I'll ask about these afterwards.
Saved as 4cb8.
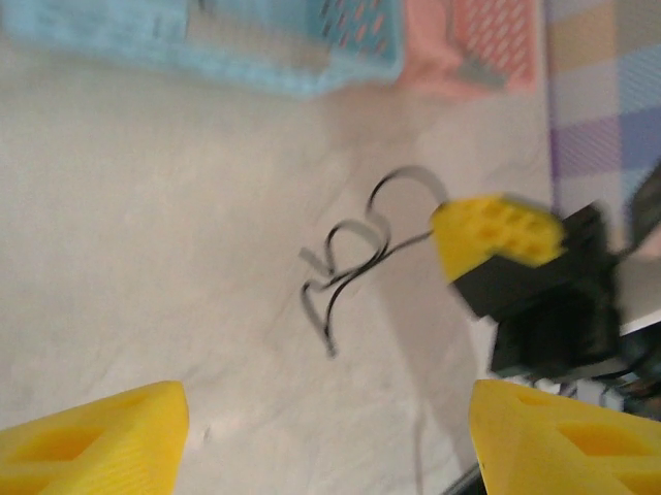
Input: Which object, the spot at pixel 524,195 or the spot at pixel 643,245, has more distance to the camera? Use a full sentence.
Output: Of the spot at pixel 524,195 and the spot at pixel 643,245, the one sitting further away is the spot at pixel 524,195.
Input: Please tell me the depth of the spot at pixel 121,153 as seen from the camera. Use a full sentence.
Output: The camera sees the spot at pixel 121,153 at a depth of 22 centimeters.
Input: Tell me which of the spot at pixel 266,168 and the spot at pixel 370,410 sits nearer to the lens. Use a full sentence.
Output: Of the spot at pixel 266,168 and the spot at pixel 370,410, the lower depth value goes to the spot at pixel 266,168.
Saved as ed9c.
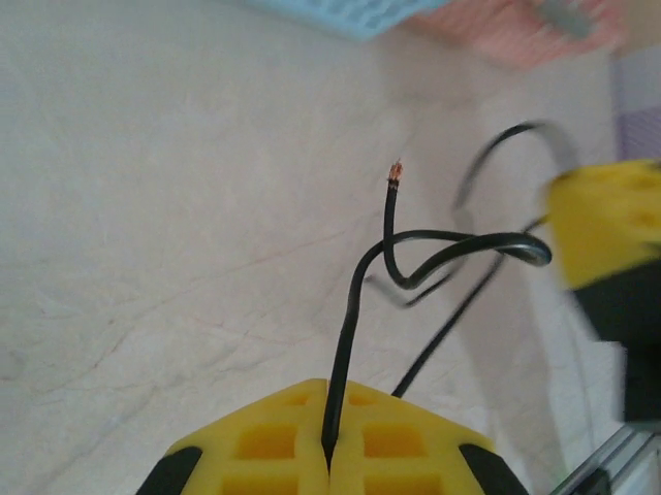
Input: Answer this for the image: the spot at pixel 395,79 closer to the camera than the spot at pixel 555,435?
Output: Yes.
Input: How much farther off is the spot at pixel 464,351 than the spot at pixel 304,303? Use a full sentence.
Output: With the spot at pixel 304,303 set to zero depth, the spot at pixel 464,351 sits at 9 centimeters.
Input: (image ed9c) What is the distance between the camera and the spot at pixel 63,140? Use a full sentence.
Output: The spot at pixel 63,140 appears at a camera distance of 16 centimeters.
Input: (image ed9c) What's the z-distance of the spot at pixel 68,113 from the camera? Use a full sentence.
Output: The spot at pixel 68,113 is at a depth of 17 centimeters.
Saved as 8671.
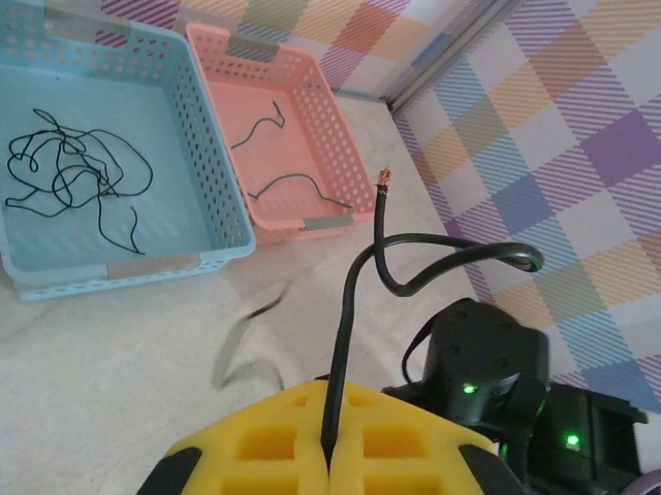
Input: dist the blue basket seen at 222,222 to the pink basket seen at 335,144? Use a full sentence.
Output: The distance separating the blue basket seen at 222,222 and the pink basket seen at 335,144 is roughly 23 centimeters.
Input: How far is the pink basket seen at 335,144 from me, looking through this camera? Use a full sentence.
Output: Seen from the camera, the pink basket seen at 335,144 lies at a depth of 61 centimeters.
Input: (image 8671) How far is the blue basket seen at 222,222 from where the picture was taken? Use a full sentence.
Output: The distance from the camera to the blue basket seen at 222,222 comes out to 46 centimeters.
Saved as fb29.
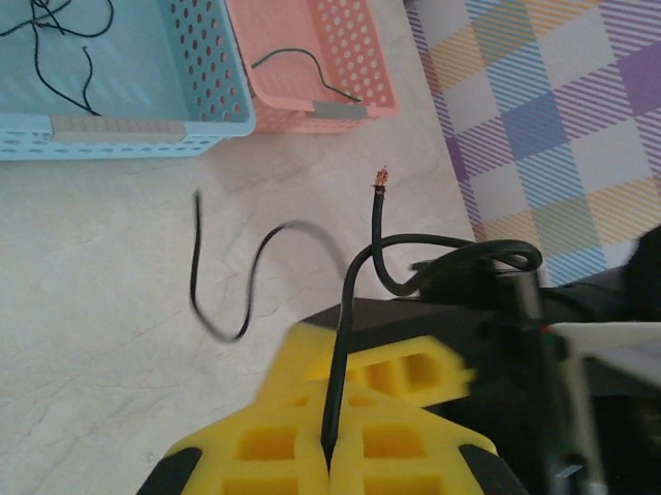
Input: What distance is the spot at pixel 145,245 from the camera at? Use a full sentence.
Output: The distance between the lens and the spot at pixel 145,245 is 32 centimeters.
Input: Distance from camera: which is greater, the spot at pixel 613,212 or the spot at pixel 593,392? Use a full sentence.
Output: Comparing the spot at pixel 613,212 with the spot at pixel 593,392, the object at greater depth is the spot at pixel 613,212.
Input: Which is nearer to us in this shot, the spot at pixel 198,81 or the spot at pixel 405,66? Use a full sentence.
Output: The nearer to the camera, of the spot at pixel 198,81 and the spot at pixel 405,66, is the spot at pixel 198,81.
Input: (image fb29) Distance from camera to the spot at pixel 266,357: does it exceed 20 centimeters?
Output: Yes.
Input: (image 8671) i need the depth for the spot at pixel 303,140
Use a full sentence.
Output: Relative to the camera, the spot at pixel 303,140 sits at a depth of 65 centimeters.
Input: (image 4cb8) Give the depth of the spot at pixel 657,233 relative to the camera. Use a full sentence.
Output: The estimated depth of the spot at pixel 657,233 from the camera is 18 centimeters.
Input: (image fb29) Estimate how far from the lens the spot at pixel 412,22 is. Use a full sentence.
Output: The spot at pixel 412,22 appears at a camera distance of 78 centimeters.
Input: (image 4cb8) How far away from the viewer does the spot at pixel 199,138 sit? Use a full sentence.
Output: Along the camera's viewing axis, the spot at pixel 199,138 is 25 centimeters out.
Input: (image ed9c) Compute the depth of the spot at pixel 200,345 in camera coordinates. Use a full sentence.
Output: Looking through the camera, the spot at pixel 200,345 is about 19 centimeters away.
